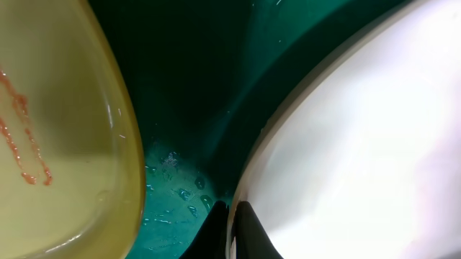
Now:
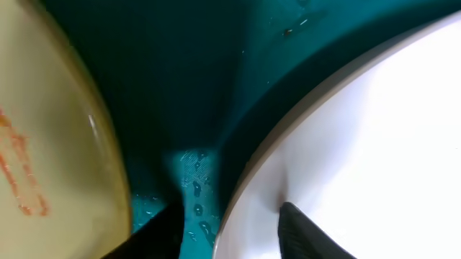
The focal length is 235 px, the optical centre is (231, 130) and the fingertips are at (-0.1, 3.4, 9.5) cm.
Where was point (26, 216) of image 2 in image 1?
[29, 185]
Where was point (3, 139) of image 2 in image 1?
[3, 97]
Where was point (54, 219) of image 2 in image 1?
[58, 189]
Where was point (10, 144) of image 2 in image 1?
[10, 103]
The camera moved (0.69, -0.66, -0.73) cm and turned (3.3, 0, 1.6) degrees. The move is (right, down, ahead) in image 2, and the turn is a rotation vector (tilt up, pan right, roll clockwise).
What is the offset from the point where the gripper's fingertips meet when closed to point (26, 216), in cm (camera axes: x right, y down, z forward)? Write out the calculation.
In image 1: (29, 185)
Lens distortion: small
Without the rotation = (29, 185) rotated by (-3.3, 0, -1.6) degrees = (28, 205)
Parallax in y = 205 - 216 = -11 px
Pixels from centre = 205 - 130 = 75 px
Depth = (focal length * move down - pixels from centre * move ahead) / parallax = (235 * (-0.66) - 75 * (-0.73)) / (-11) = (-155.1 - (-54.75)) / (-11) = -100.35 / (-11) = 9.1 cm
Right of the camera ≈ -8.1 cm
Down from the camera ≈ 3.4 cm
From the fingertips = (right, down, depth) - fingertips = (-8.1, 3.4, 9.1) - (-0.1, 3.4, 9.5) = (-8.0, 0.0, -0.4) cm
Between the fingers? no
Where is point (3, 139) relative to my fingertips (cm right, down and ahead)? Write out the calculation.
In image 1: (3, 97)
Lens distortion: small
Without the rotation = (3, 97) rotated by (-3.3, 0, -1.6) degrees = (4, 117)
Parallax in y = 117 - 139 = -22 px
Pixels from centre = 117 - 130 = -13 px
Depth = (focal length * move down - pixels from centre * move ahead) / parallax = (235 * (-0.66) - (-13) * (-0.73)) / (-22) = (-155.1 - 9.49) / (-22) = -164.59 / (-22) = 7.5 cm
Right of the camera = (x - centre x) * depth / focal length = (3 - 231) * 7.5 / 235 = -7.3 cm
Down from the camera = (y - centre y) * depth / focal length = (139 - 130) * 7.5 / 235 = 0.3 cm
From the fingertips = (right, down, depth) - fingertips = (-7.3, 0.3, 7.5) - (-0.1, 3.4, 9.5) = (-7.2, -3.1, -2.0) cm
Between the fingers? no
